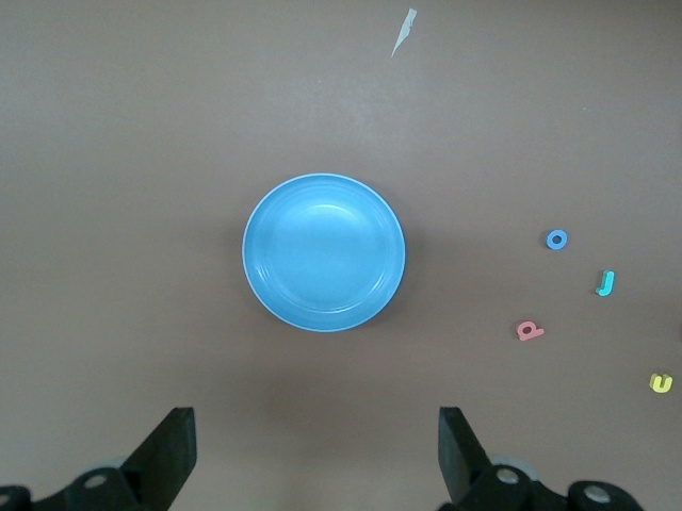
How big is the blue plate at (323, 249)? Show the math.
Actual size ≈ 19.7 cm
Edge pixels: (242, 252), (404, 252)
Size in pixels = 404 − 242 = 162 px
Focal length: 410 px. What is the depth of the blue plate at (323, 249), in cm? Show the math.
Depth = focal length × actual size / size in pixels = 410 × 19.7 / 162 = 49.9 cm
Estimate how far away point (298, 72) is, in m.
0.48
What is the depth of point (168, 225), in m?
0.53
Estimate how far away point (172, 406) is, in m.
0.58
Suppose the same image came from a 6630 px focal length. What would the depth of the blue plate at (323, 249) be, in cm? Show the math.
Depth = focal length × actual size / size in pixels = 6630 × 19.7 / 162 = 806.2 cm
